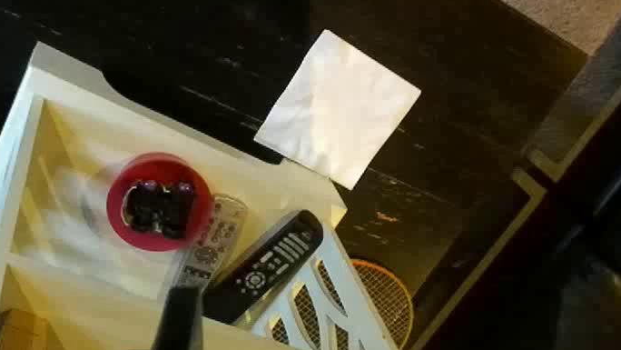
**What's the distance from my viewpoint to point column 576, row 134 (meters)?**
It's roughly 1.486 m from the lens.

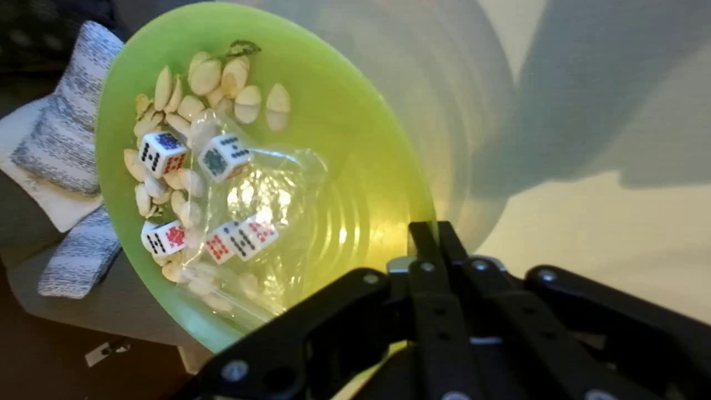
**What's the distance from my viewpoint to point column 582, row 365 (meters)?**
It's roughly 0.077 m from the lens.

